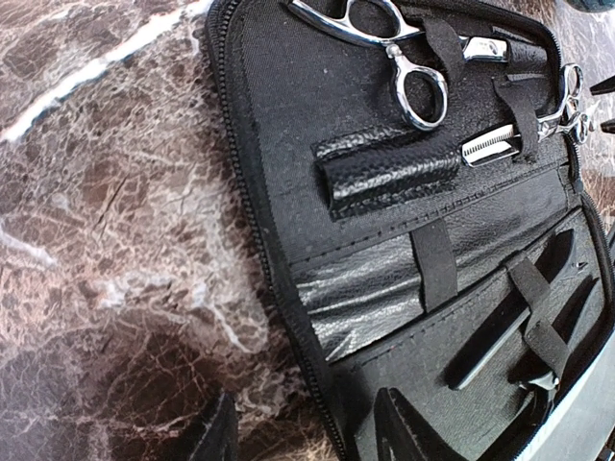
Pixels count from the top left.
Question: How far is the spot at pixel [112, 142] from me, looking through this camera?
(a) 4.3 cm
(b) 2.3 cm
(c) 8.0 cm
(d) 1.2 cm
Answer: c

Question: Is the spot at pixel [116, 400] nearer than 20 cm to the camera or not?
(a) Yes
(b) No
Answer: a

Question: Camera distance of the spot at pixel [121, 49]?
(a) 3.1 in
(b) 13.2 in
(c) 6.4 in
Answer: a

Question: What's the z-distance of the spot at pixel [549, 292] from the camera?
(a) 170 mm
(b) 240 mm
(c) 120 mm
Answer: c

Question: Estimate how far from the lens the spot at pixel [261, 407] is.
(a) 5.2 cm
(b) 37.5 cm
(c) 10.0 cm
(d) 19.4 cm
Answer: c

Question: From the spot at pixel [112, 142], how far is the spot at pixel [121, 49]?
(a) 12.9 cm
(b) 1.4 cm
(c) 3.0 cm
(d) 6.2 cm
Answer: c

